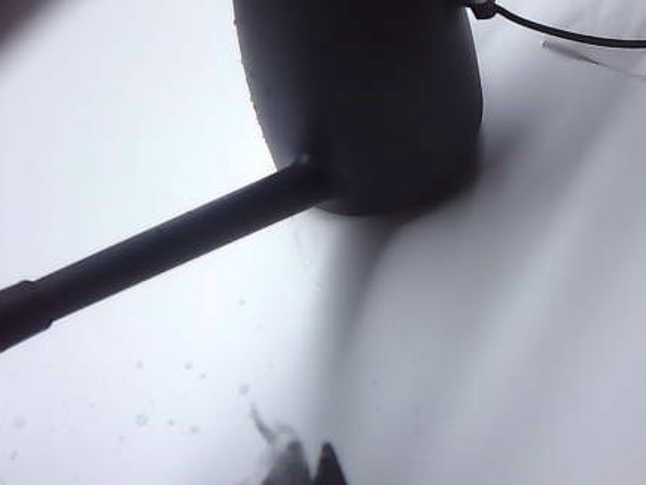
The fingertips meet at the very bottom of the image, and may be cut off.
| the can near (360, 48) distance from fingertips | 24.9 centimetres |
